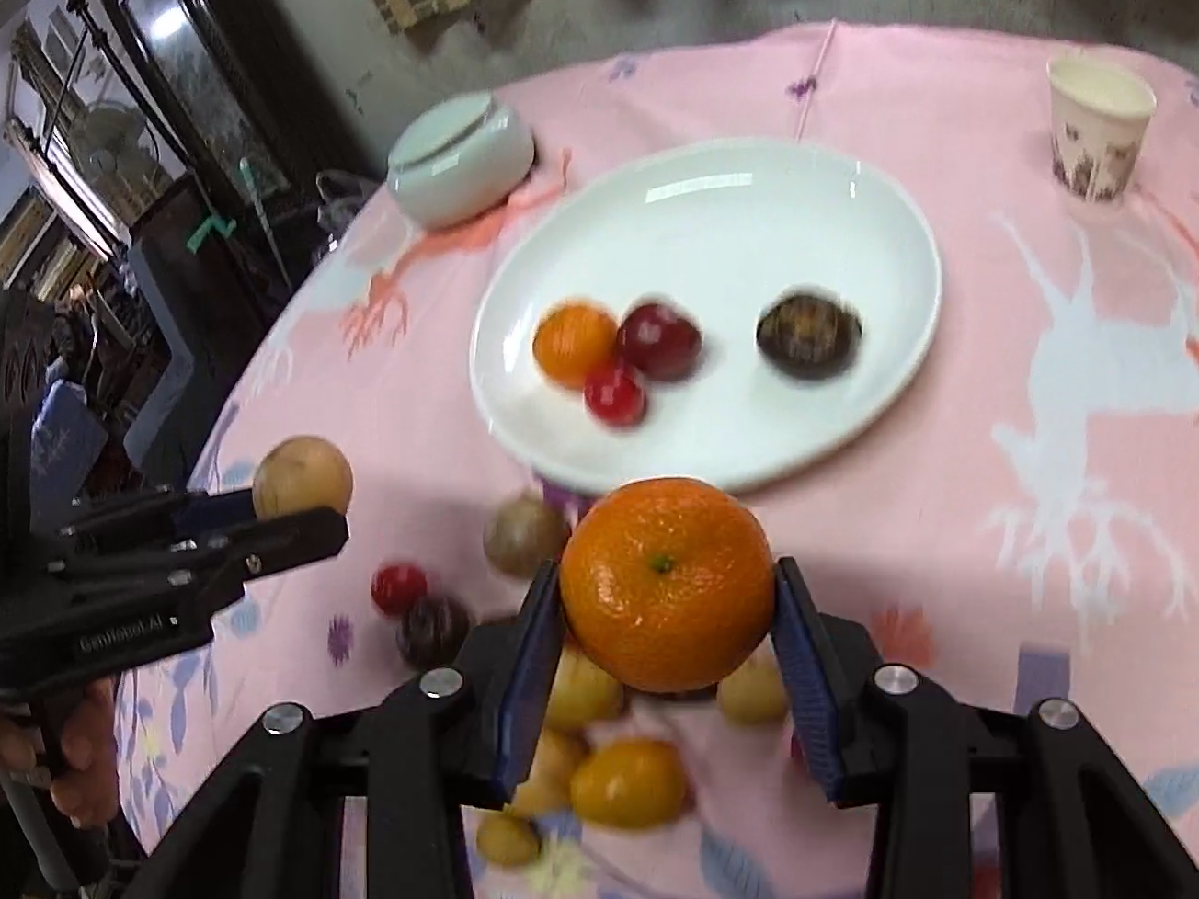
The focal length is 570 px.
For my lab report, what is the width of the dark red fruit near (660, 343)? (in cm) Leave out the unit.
4.1

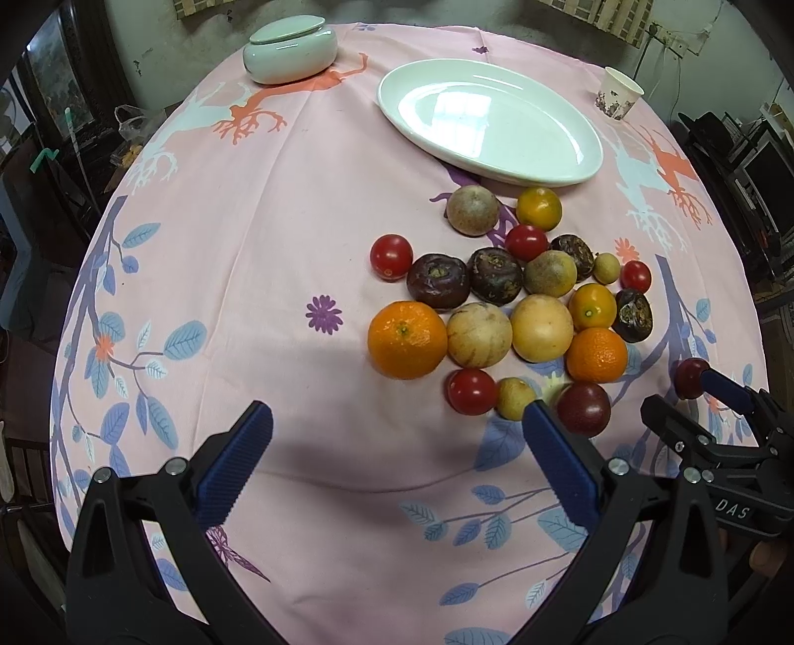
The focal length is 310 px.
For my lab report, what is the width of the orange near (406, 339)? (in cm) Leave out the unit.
4.5

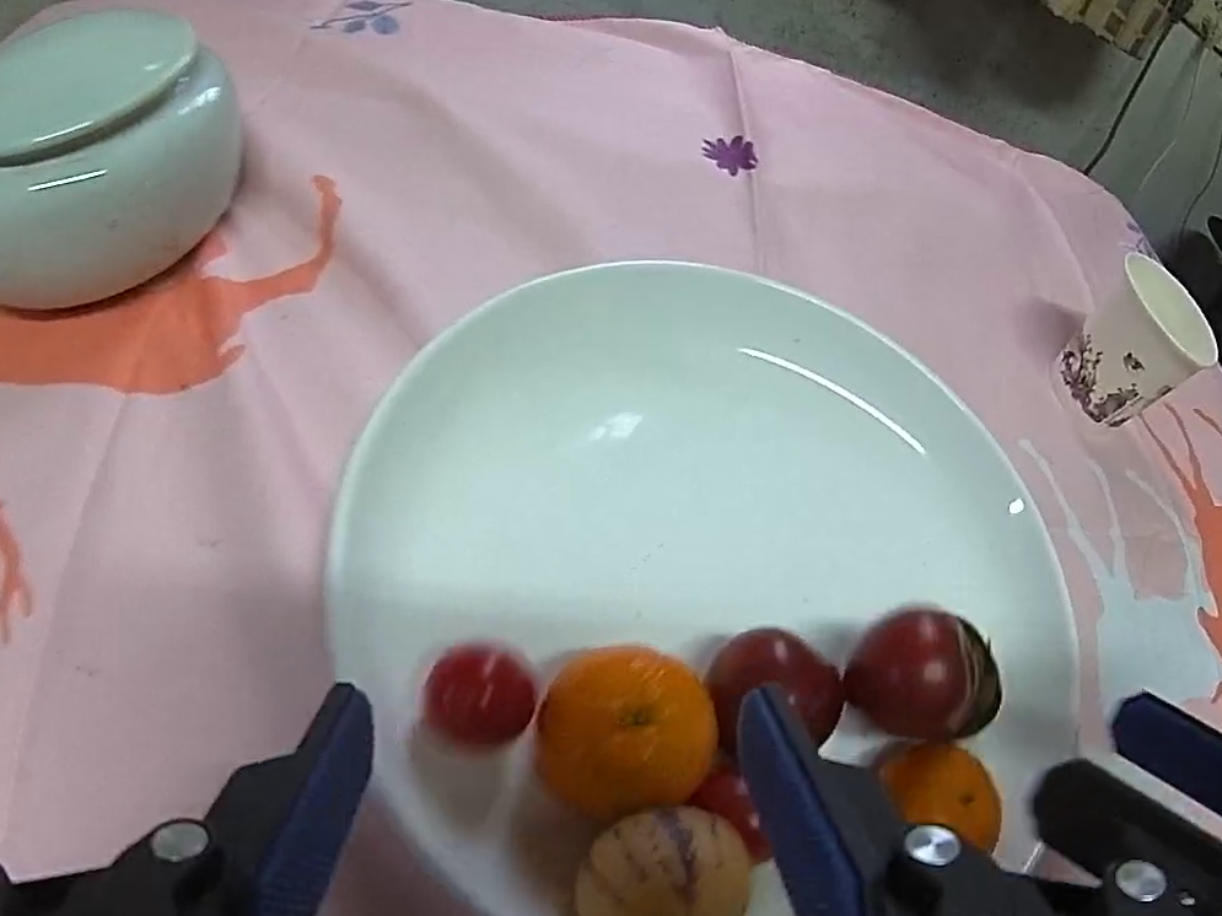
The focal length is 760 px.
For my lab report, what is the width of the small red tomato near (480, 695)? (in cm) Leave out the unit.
2.8

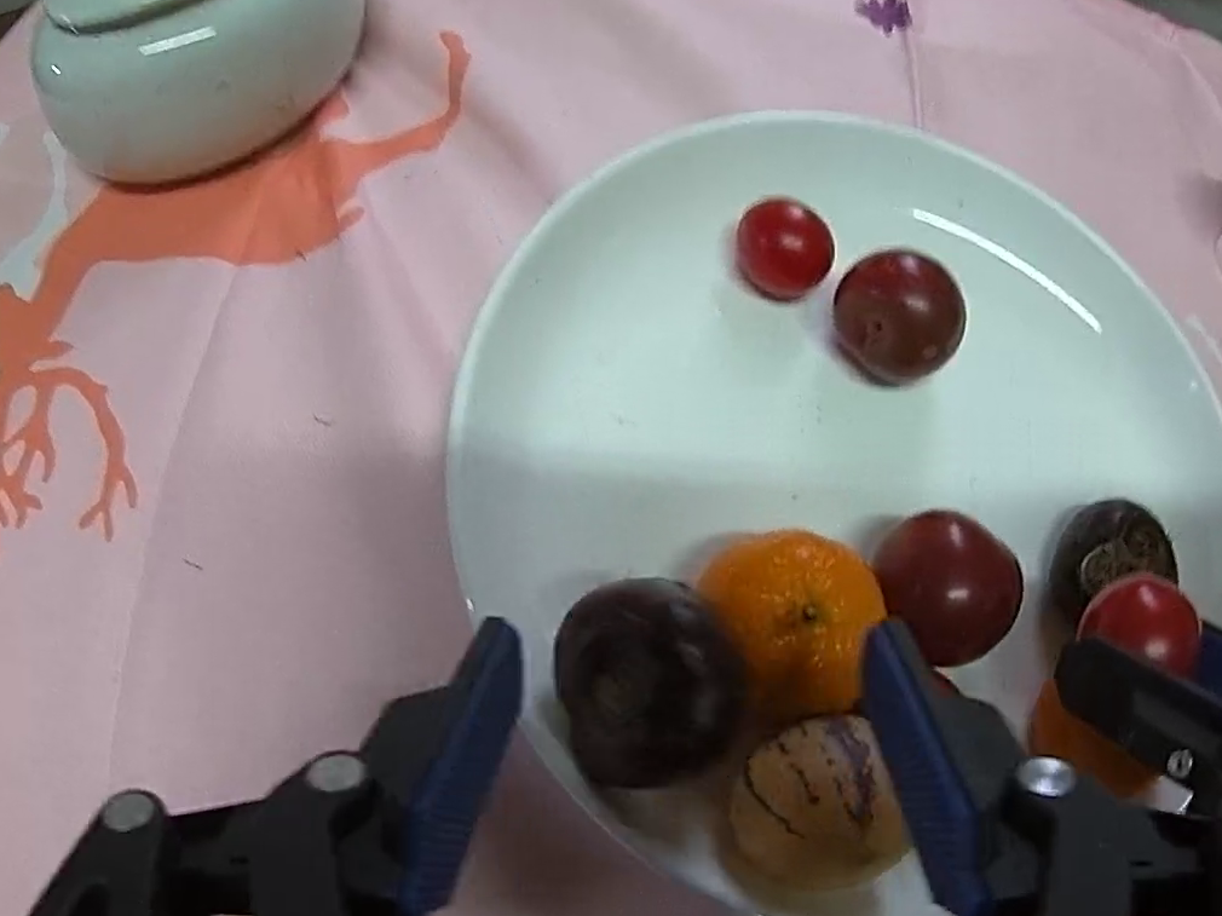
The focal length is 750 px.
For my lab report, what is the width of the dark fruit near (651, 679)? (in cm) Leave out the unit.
3.3

